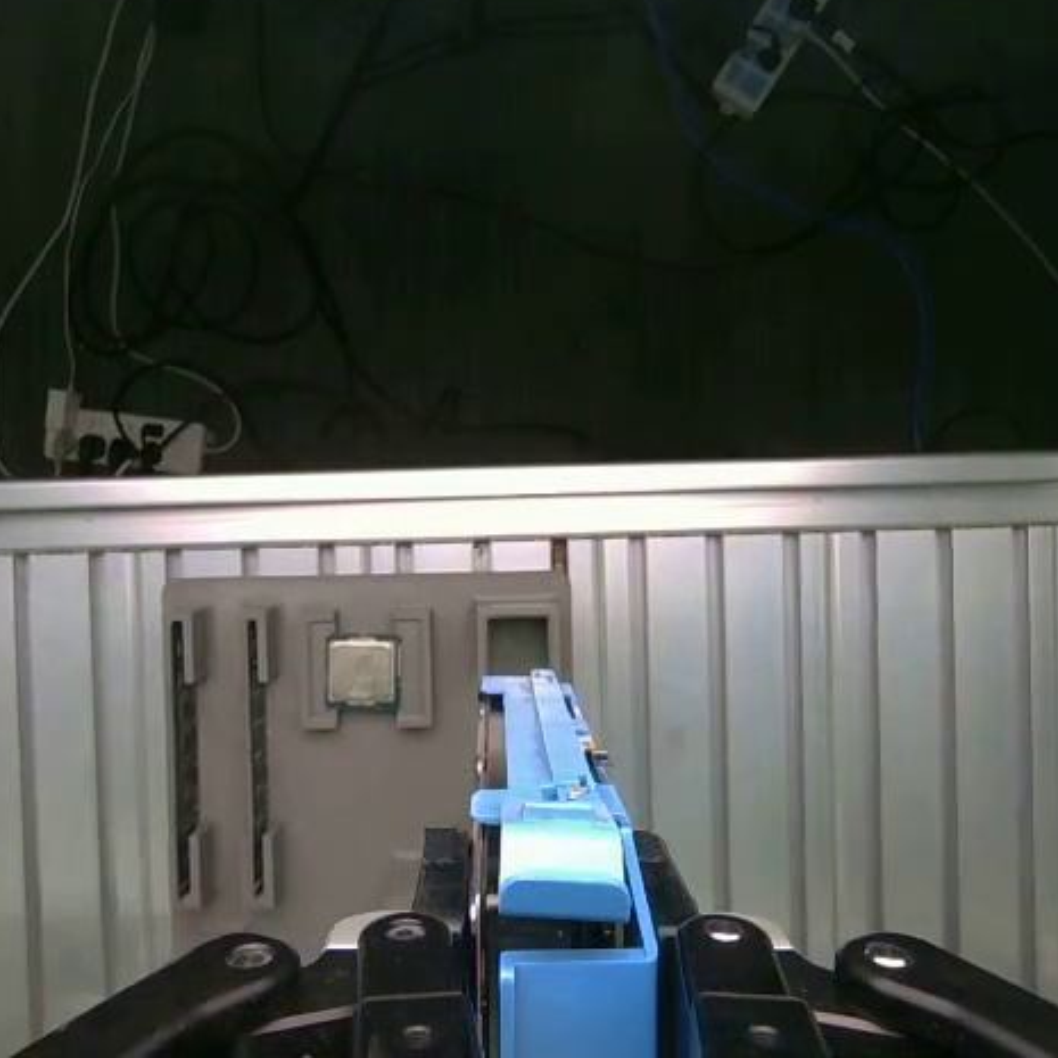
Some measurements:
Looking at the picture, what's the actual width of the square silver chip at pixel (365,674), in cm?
It's about 3.4 cm across.
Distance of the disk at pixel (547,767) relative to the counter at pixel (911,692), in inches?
About 14.2 in apart.
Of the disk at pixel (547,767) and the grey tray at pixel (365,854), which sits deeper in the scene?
It's the grey tray.
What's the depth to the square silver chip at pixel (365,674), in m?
The depth is 0.441 m.
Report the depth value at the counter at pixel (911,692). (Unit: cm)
Maybe 46.1 cm.
